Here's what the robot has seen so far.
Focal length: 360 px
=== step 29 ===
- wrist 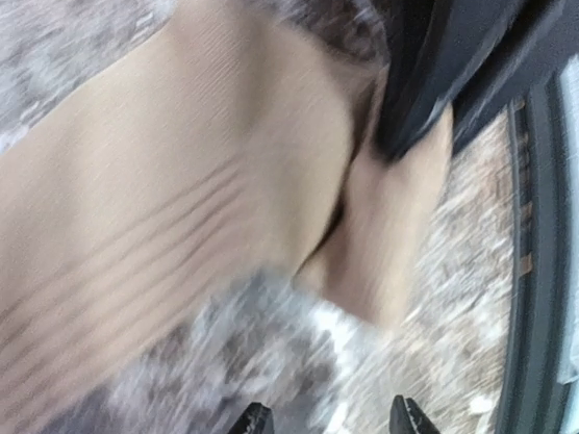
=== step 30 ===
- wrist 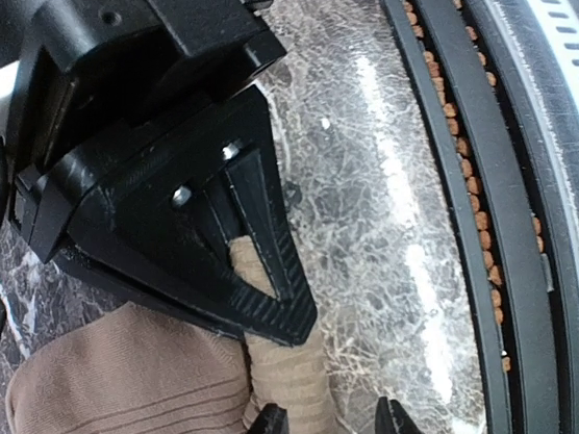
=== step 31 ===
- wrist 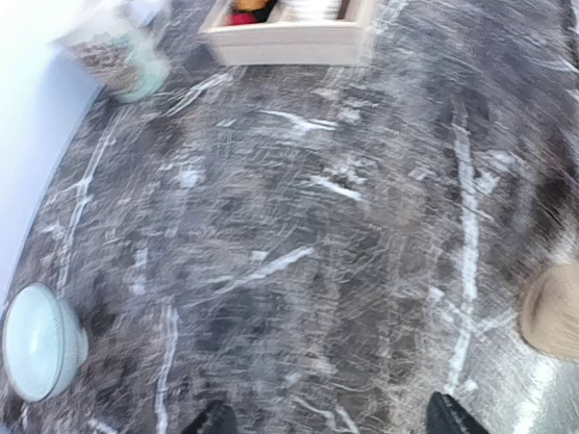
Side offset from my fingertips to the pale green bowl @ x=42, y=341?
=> Left by 0.277 m.
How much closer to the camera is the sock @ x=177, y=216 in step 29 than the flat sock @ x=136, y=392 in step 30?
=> 0.026 m.
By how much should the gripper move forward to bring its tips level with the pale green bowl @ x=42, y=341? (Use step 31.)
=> 0.128 m.
